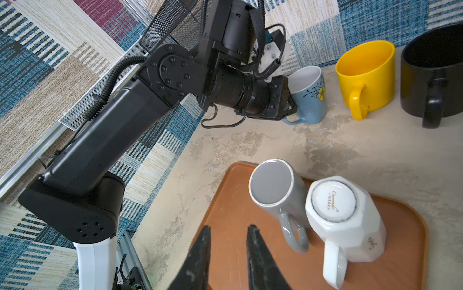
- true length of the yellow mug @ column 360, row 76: 117 millimeters
